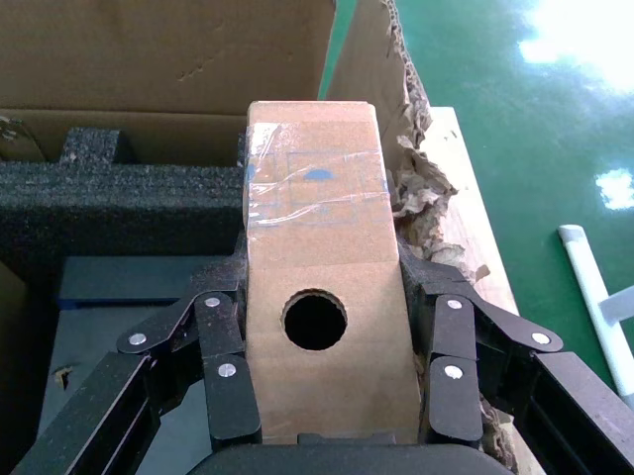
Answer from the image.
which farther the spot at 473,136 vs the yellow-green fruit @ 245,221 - Not in view.
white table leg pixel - 601,317
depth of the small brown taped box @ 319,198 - 6.0 inches.
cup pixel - Not found.
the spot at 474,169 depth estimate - 57.4 inches.
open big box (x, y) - 121,50
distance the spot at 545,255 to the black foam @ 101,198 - 54.0 inches.
